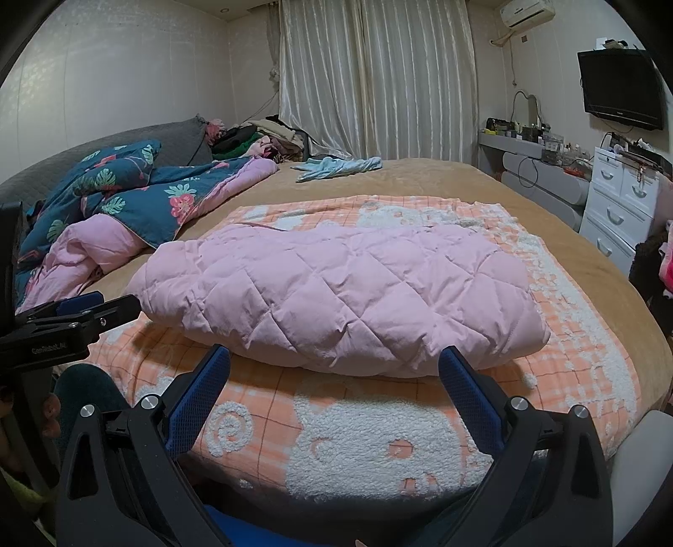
Q: So how far is the surface at (191,123) from the light blue garment at (336,166)? Roughly is fine. Don't use digits.
A: one thousand five hundred forty-nine millimetres
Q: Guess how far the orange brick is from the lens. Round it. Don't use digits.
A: not found
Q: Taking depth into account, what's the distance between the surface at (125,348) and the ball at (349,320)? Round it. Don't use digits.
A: can't see any ball
